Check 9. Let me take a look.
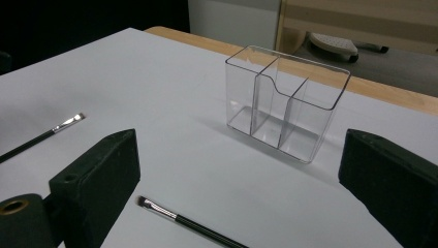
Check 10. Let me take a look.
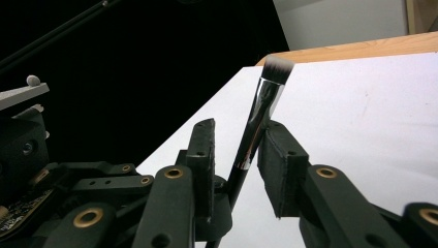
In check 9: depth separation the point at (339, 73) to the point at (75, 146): 61 mm.
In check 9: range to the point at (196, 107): 363 mm.
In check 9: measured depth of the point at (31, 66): 487 mm.
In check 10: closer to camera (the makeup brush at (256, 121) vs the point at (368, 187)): The makeup brush at (256, 121).
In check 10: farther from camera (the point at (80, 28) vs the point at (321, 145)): The point at (80, 28).
